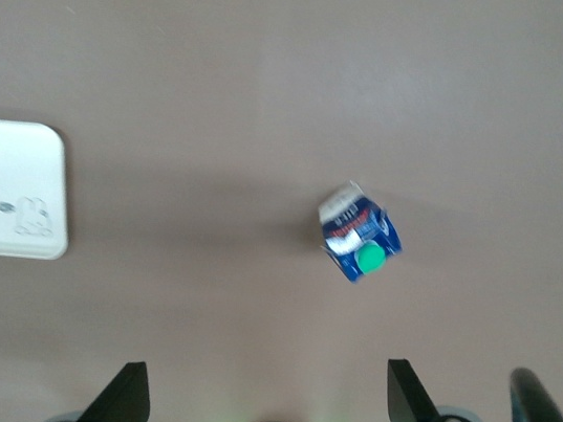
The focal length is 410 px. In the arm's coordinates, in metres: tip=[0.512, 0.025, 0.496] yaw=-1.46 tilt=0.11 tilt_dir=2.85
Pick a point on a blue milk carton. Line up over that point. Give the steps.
Blue milk carton: pixel (361, 238)
Going straight down, the gripper lands at: (298, 189)
Gap right in the image: about 0.076 m
Gap up in the image: about -0.028 m
Image right, in the arm's axes = (cos(yaw), sin(yaw)) = (cos(-1.46), sin(-1.46)) = (0.111, -0.994)
Image up, in the arm's axes = (-sin(yaw), cos(yaw)) = (0.994, 0.111)
Move = gap right * image right + gap up * image up = 0.076 * (0.111, -0.994) + (-0.028) * (0.994, 0.111) = (-0.019, -0.079) m
New position = tip + move = (0.512, 0.025) + (-0.019, -0.079) = (0.493, -0.054) m
Length of the move = sqrt((-0.019)^2 + (-0.079)^2) = 0.081 m
Lined up before moving (within 0.02 m)? 0.081 >= 0.02, so no
